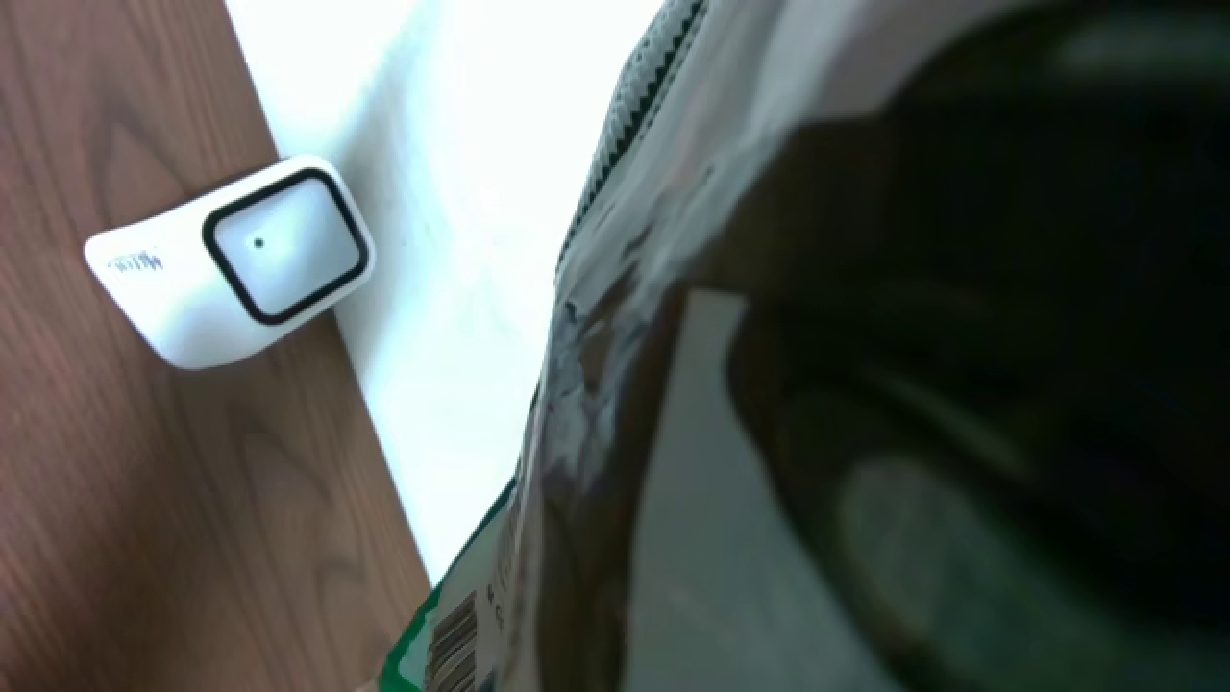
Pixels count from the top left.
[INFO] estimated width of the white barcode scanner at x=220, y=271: 8.8 cm
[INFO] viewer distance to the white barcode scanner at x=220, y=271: 33.7 cm
